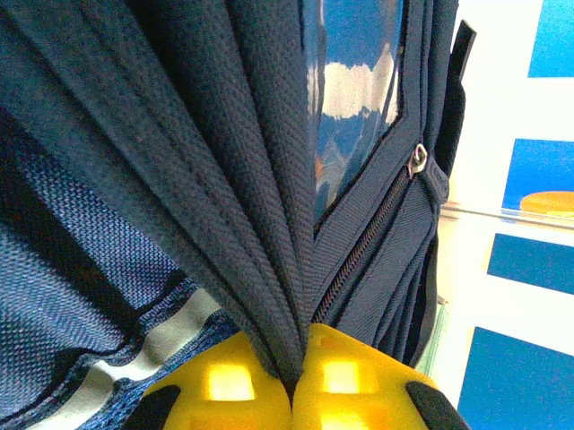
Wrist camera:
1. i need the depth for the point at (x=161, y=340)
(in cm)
9.1 cm
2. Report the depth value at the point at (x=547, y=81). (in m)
0.433 m
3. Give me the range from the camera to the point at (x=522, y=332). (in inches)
26.6 in
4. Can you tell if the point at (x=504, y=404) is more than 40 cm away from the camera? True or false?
True
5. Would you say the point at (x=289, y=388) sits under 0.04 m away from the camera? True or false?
False
